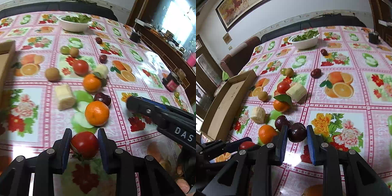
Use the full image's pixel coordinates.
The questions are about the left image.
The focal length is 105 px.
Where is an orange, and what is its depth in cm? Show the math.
Pixel: (96, 113)
Edge pixels: (84, 113), (109, 113)
Apparent size = 109 - 84 = 25 px
Actual size ≈ 3.6 cm
Distance = focal length · actual size / apparent size = 105 · 3.6 / 25 = 15.1 cm
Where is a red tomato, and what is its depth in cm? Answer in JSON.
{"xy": [84, 143], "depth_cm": 9.7}
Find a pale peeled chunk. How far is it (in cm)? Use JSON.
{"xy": [65, 96], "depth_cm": 14.4}
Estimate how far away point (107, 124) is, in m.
0.165
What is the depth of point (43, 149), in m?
0.124
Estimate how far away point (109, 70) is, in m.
0.249
